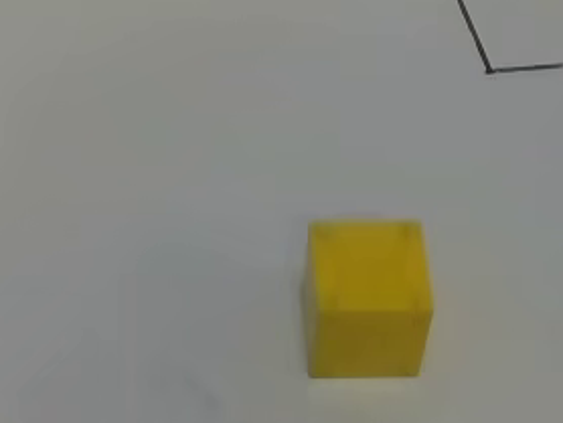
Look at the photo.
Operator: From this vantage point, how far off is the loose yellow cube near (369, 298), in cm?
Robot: 41 cm.
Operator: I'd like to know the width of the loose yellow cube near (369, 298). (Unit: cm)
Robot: 4 cm.
